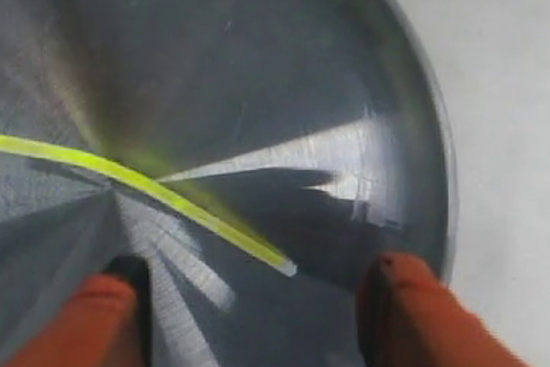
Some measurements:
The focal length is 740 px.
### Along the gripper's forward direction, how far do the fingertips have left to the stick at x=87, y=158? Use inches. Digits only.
6.5

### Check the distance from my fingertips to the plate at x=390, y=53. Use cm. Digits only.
16.2

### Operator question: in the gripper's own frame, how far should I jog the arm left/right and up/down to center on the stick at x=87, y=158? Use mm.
67 to the left, 46 down

